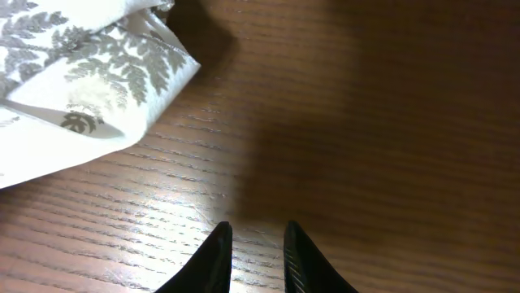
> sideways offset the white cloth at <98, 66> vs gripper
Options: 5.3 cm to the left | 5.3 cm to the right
5.3 cm to the left
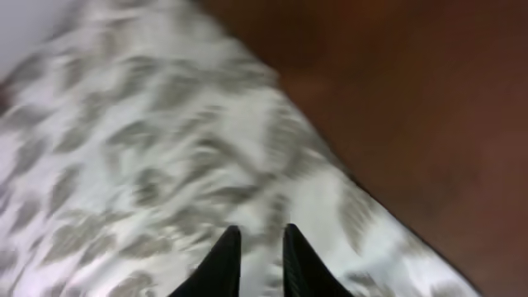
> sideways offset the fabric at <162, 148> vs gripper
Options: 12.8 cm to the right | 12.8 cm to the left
12.8 cm to the left
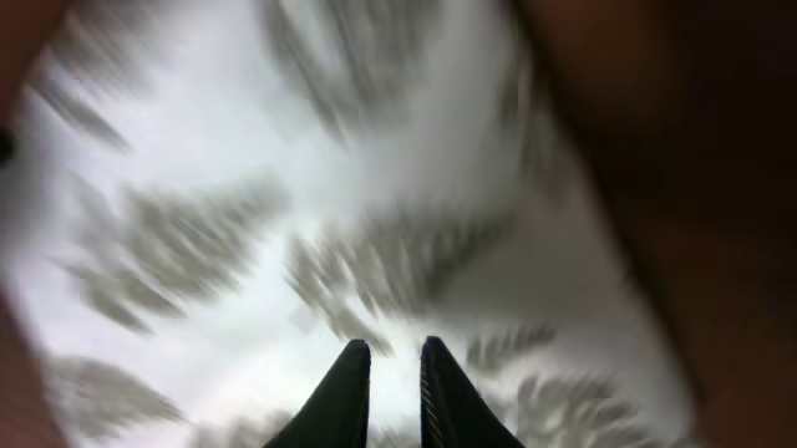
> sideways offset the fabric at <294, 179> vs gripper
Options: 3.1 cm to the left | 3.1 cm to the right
3.1 cm to the left
